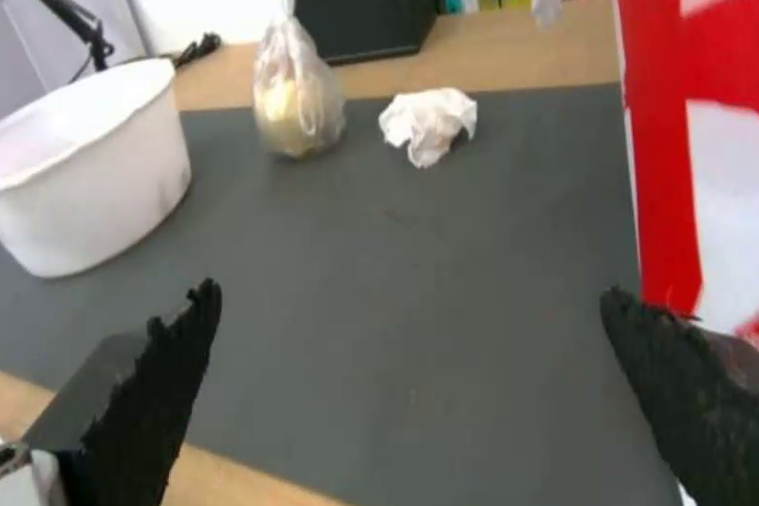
Query: The tissue length? Tell me briefly.
Result: Somewhere around 8.5 cm.
Query: From the camera, how far is the tissue? Tell me briefly.
Result: Roughly 42.3 cm from the viewpoint.
Query: What distance separates the takeout bag from the camera? Tell me briefly.
Result: Maybe 13.7 cm.
